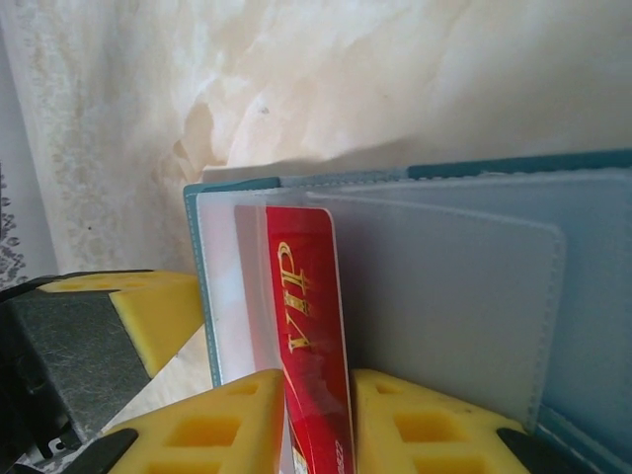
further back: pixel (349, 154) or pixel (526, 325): pixel (349, 154)
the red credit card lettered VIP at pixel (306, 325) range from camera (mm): 90
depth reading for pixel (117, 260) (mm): 288
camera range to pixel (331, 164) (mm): 100
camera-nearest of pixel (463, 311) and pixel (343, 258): pixel (463, 311)
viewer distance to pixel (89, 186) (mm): 311
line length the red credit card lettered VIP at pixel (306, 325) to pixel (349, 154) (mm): 42
